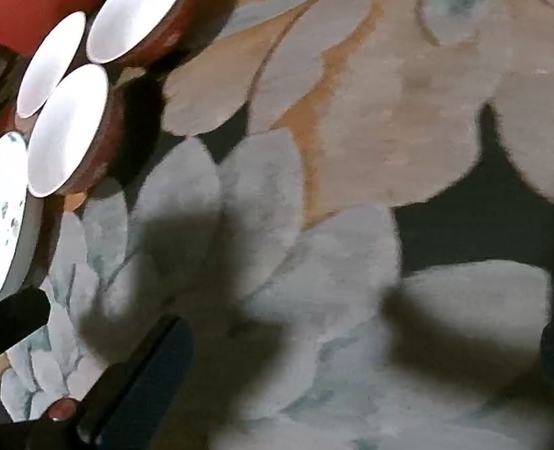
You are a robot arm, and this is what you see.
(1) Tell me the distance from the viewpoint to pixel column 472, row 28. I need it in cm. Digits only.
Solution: 20
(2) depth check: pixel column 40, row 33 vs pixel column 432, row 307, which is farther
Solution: pixel column 40, row 33
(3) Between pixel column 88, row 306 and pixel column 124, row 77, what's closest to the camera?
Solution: pixel column 88, row 306
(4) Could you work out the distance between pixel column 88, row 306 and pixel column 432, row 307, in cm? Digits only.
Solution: 25
